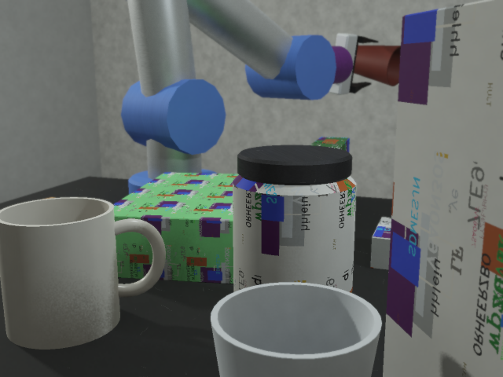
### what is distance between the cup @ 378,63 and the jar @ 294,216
0.790 m.

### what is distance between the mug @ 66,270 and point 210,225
0.142 m.

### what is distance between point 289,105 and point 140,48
2.445 m.

